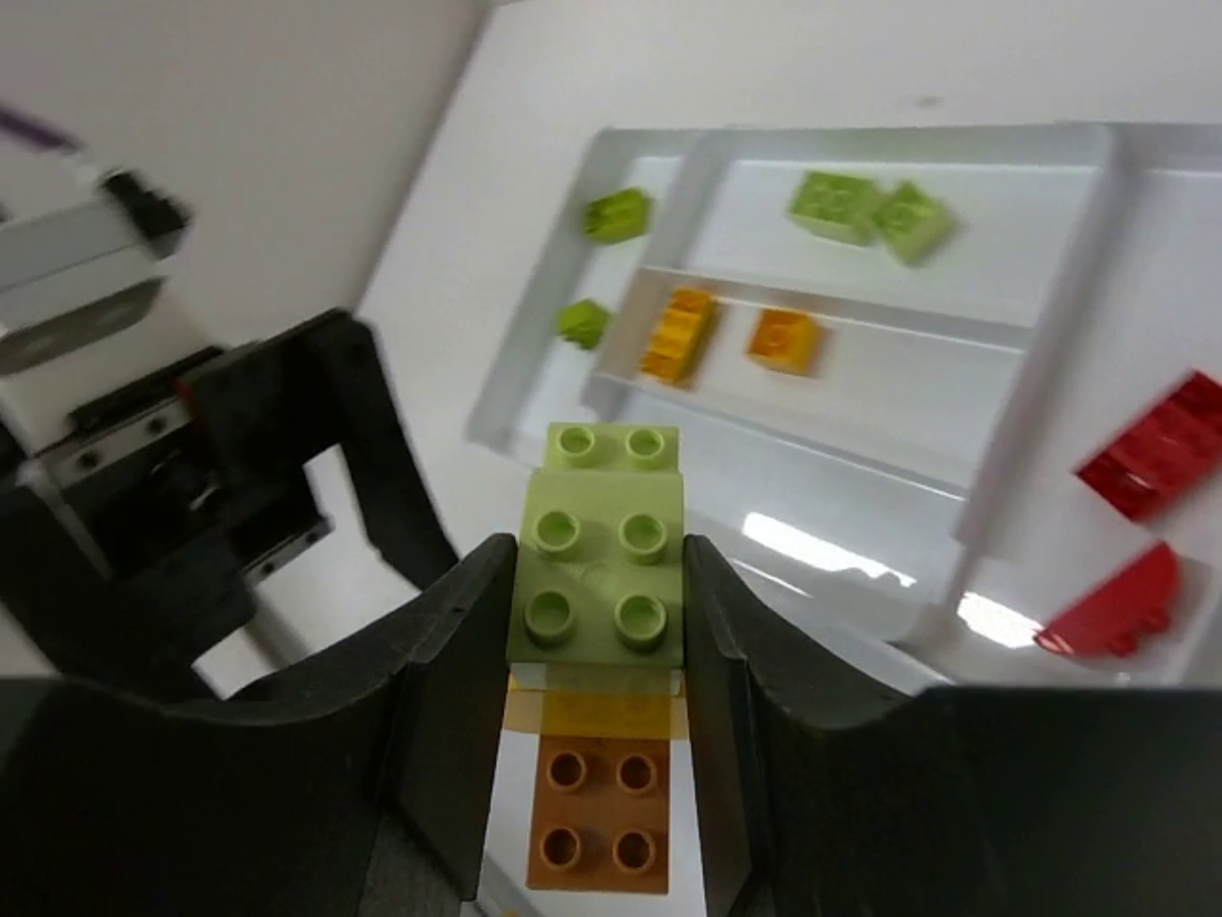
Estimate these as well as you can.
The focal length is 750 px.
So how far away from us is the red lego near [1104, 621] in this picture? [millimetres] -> 291 millimetres
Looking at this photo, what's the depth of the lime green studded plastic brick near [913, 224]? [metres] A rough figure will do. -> 0.41 metres
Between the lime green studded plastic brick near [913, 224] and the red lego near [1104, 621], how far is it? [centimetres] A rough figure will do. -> 23 centimetres
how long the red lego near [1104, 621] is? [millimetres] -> 50 millimetres
